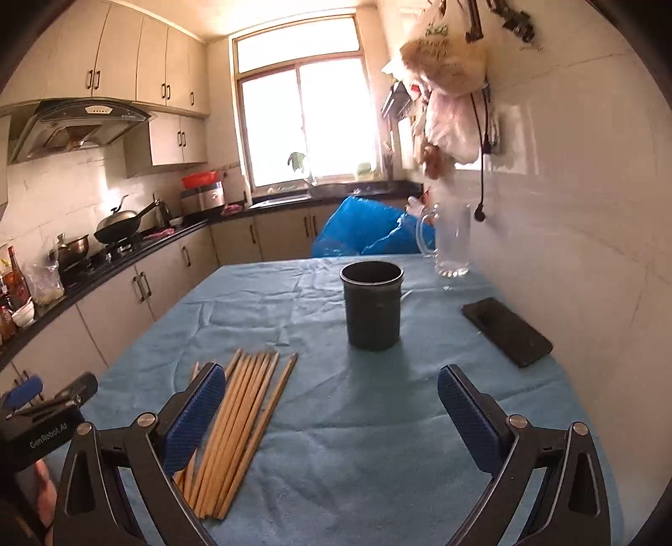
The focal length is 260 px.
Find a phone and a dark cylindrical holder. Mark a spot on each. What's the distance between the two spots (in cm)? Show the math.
Phone: pixel (500, 325), depth ≈ 32.7 cm
Dark cylindrical holder: pixel (367, 317), depth ≈ 31.7 cm
Gap in the image plane ≈ 21.1 cm
Depth gap = 32.7 − 31.7 = 1.0 cm
Straight-line distance = √(gap in the image plane² + depth gap²) = √(21.1² + 1.0²) = 21.1 cm
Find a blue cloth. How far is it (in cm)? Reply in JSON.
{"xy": [362, 458], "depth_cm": 19.7}
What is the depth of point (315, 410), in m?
0.255
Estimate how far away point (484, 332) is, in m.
0.331
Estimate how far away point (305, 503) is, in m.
0.158
